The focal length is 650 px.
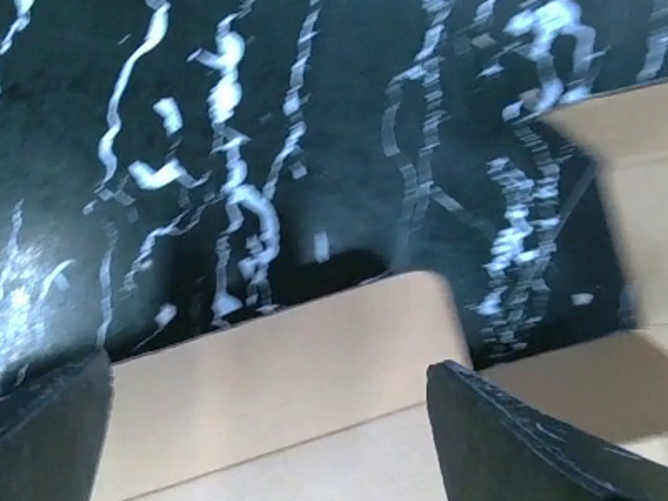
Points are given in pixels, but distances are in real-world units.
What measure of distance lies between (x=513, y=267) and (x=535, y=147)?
0.04m

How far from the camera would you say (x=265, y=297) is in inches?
8.96

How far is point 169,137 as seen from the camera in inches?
8.60

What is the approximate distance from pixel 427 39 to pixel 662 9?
0.09 meters

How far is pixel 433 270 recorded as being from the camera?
0.790 ft

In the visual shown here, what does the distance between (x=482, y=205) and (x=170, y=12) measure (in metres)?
0.13

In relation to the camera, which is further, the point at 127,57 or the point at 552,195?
the point at 552,195

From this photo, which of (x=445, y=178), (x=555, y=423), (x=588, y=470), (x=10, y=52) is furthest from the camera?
(x=445, y=178)

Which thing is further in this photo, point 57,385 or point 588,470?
point 57,385

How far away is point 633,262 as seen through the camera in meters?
0.25

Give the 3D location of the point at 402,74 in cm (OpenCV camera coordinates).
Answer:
(2.4, -6.2, 23.5)

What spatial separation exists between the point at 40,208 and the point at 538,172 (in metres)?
0.18

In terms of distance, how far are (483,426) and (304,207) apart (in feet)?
0.43

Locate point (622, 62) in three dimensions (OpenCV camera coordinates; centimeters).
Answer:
(10.6, -6.9, 25.4)

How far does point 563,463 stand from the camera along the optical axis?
0.09m

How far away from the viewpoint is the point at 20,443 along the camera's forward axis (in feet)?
0.30

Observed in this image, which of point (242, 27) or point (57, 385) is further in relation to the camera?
point (242, 27)

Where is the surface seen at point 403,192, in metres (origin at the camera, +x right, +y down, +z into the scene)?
(0.025, -0.021, 0.237)

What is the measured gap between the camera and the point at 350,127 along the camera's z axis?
23.2 cm

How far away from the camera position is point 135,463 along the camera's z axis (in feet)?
0.70

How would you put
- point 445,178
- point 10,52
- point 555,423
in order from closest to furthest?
point 555,423, point 10,52, point 445,178

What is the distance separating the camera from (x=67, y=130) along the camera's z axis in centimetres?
21.1

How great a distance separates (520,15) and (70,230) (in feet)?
0.58
